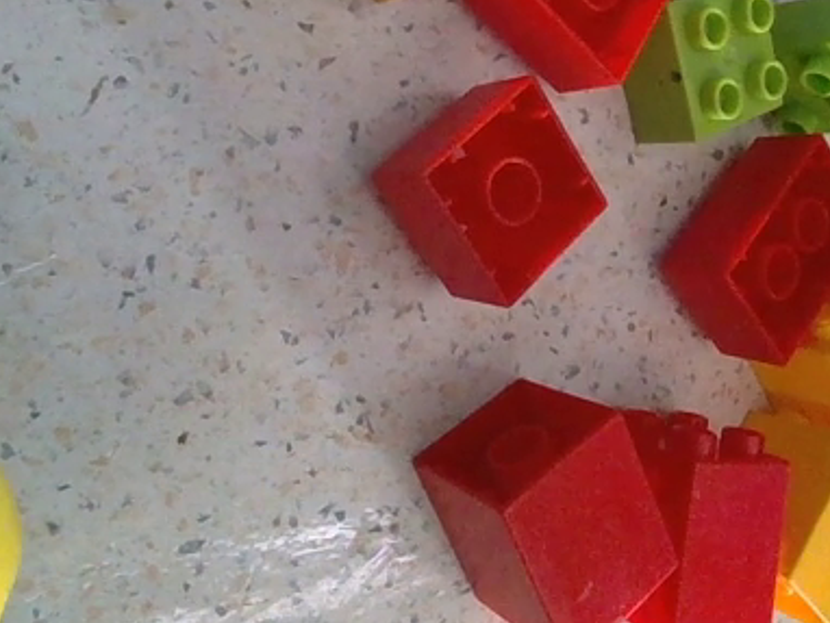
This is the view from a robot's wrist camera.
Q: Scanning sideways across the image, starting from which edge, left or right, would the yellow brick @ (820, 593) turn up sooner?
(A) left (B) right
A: (B)
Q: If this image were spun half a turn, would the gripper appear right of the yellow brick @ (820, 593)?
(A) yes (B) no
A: (A)
